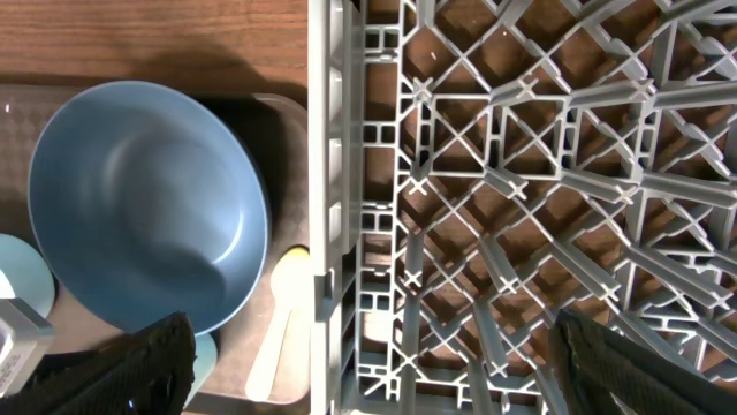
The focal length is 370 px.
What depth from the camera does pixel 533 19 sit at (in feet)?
0.834

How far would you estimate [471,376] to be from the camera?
11.48 inches

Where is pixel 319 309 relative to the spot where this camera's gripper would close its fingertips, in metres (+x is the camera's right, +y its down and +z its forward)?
(-0.027, 0.027, 0.129)

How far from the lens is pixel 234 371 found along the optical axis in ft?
1.156

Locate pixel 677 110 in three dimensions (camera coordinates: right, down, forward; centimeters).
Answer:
(21.0, -6.4, 24.8)

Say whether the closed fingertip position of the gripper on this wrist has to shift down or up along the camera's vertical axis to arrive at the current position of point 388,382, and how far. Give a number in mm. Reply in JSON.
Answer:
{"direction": "down", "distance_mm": 114}

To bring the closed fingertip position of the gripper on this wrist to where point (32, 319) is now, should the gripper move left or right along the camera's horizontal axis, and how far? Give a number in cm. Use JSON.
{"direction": "left", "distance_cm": 18.5}

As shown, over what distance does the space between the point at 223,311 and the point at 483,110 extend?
9.81 inches

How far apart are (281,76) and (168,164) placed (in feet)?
0.407

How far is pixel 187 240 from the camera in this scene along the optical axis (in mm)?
332

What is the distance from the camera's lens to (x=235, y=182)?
0.309 m

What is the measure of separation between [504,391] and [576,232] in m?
0.140

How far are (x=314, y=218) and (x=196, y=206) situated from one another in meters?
0.166

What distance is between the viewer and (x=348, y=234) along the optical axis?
257 mm

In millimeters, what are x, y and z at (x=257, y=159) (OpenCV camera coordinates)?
(-89, -38, 308)

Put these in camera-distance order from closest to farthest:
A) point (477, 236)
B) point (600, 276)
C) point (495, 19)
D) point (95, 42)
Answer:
point (600, 276) < point (495, 19) < point (477, 236) < point (95, 42)

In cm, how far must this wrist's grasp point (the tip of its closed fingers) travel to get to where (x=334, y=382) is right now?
17.9

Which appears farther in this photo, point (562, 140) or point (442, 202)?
point (442, 202)

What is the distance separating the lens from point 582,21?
0.791ft

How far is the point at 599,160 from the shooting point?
262mm

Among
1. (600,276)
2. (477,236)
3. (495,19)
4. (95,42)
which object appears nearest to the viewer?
(600,276)

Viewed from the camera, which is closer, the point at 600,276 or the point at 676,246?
the point at 600,276

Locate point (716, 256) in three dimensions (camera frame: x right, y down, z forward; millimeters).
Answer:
(244, 35, 257)

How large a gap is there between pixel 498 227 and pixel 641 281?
0.111 m

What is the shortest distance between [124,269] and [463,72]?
332 mm

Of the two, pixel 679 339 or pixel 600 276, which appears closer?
pixel 600 276

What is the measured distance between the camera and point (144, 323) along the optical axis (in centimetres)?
31.2
